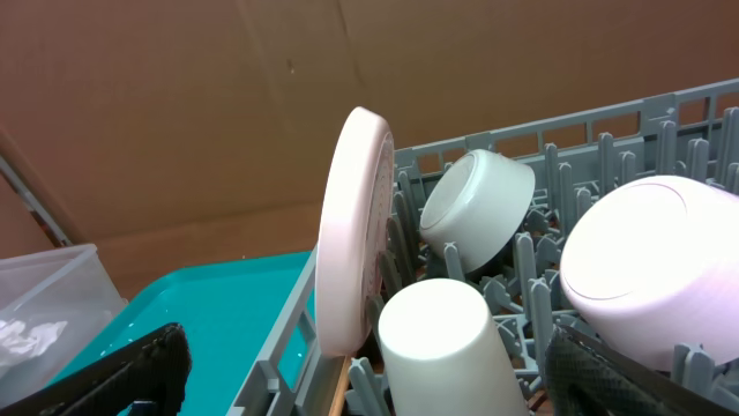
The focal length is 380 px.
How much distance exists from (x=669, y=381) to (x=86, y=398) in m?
0.099

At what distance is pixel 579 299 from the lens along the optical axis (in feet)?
0.720

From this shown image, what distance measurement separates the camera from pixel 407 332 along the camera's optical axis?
18.3cm

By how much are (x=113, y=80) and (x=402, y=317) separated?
70.6 cm

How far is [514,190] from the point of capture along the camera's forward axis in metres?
0.300

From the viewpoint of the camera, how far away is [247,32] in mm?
558

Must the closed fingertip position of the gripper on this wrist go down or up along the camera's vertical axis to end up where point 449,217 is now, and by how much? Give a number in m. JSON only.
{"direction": "up", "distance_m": 0.026}

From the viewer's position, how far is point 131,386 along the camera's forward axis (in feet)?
0.237

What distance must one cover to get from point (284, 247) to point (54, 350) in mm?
287

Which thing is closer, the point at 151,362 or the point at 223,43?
the point at 151,362

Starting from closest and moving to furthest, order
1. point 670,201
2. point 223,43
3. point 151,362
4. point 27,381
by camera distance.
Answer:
1. point 151,362
2. point 670,201
3. point 27,381
4. point 223,43

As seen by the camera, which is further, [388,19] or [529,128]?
[388,19]

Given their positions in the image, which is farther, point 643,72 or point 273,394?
point 643,72

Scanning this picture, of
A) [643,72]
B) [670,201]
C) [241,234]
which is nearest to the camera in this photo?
[670,201]

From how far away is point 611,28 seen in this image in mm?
465

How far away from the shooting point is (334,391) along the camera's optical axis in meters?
0.262

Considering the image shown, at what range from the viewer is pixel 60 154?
0.772m

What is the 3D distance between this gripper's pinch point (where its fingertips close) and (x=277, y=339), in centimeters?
15.4

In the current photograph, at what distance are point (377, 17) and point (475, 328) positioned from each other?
0.468m

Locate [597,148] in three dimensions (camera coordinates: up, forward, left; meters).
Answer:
(0.062, 0.395, -0.245)

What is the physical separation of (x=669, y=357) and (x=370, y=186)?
0.587 ft

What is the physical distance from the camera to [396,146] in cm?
60.1

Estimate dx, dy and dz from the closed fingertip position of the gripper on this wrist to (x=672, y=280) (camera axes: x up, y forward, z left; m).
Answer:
(-0.002, 0.089, -0.152)

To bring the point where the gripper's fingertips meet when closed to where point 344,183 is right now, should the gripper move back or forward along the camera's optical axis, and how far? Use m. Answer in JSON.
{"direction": "forward", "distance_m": 0.114}

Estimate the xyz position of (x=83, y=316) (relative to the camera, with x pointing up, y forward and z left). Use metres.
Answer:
(-0.134, 0.455, 0.347)

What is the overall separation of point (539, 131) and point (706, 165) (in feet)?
0.488

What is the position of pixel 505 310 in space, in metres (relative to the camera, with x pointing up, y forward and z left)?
(-0.090, 0.323, -0.120)
